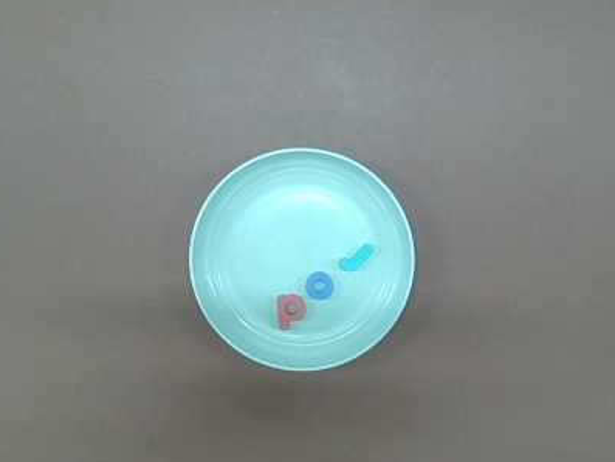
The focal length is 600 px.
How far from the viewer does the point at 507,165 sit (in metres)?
0.541

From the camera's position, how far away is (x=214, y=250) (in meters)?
0.537

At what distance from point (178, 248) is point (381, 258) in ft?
0.607

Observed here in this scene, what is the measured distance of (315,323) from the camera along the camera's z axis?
54.5 cm

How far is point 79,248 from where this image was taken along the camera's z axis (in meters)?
0.554

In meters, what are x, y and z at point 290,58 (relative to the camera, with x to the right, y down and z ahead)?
(-0.015, -0.151, 0.538)

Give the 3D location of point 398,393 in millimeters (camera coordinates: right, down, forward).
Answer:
(86, 153, 558)

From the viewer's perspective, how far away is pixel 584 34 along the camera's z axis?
532mm

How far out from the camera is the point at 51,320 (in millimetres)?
559

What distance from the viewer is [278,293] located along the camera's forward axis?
1.791 ft

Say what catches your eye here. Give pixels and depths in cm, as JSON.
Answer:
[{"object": "green plate", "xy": [253, 230], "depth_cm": 54.3}]

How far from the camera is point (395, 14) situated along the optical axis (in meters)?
0.534

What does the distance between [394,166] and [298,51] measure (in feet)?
0.432

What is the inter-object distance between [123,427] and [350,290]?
0.255 m

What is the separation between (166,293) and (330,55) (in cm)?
26.1
